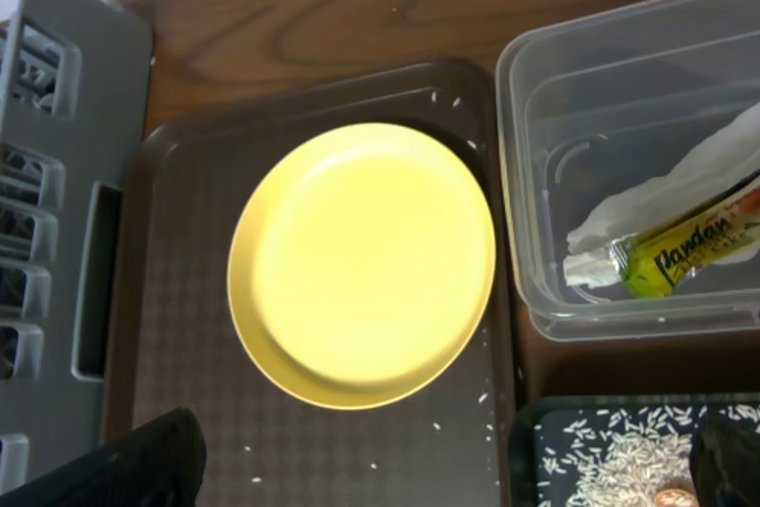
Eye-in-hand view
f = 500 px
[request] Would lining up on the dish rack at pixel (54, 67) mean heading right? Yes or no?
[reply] no
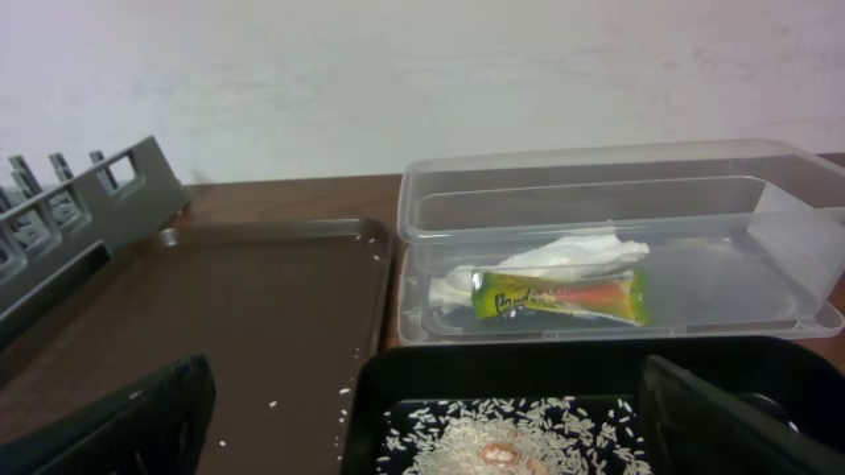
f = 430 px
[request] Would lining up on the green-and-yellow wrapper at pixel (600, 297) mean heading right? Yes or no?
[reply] yes
